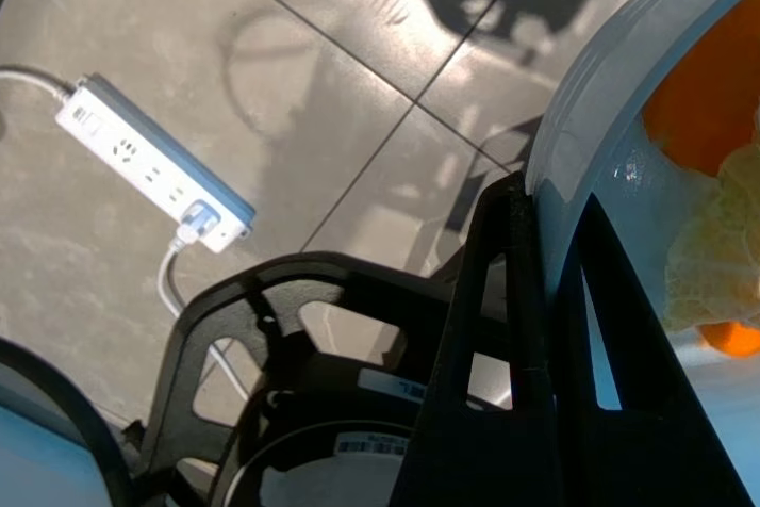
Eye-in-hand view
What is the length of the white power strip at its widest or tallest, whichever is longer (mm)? approximately 208 millimetres
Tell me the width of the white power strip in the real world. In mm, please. approximately 63 millimetres
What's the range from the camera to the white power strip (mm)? approximately 674 millimetres
